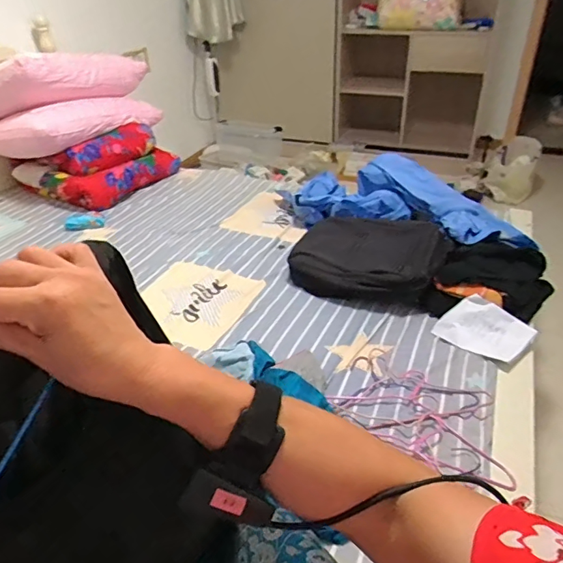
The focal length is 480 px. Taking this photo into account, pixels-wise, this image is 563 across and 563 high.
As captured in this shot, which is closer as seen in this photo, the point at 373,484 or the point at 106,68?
the point at 373,484

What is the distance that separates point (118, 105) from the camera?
2027 millimetres

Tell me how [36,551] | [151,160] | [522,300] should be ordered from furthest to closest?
[151,160]
[522,300]
[36,551]

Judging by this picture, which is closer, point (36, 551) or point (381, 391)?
point (36, 551)

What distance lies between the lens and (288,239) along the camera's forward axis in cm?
162.1

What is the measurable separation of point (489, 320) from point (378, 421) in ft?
1.348

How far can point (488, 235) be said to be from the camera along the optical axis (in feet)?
4.237

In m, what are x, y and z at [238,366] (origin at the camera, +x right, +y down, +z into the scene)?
(-0.090, 0.179, 1.003)

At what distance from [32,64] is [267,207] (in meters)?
0.984

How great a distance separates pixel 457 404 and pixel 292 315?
1.821 feet

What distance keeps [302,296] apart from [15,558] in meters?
0.923

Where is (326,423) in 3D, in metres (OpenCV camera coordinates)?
(0.034, 0.106, 0.357)

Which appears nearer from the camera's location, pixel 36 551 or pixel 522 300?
pixel 36 551

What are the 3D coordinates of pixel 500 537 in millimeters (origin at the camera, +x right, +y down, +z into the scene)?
(131, 154, 286)

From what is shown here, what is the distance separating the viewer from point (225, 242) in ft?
5.529

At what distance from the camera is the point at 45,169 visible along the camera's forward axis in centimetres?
192.0

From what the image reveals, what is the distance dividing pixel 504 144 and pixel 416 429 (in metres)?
2.125

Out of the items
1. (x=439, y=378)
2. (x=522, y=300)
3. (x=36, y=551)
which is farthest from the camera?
(x=522, y=300)

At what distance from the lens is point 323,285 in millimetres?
1367

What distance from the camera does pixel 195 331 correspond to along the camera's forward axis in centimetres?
128.8

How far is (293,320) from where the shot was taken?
1.425 meters

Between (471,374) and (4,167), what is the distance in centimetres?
196.6

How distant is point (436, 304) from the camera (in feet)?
4.132
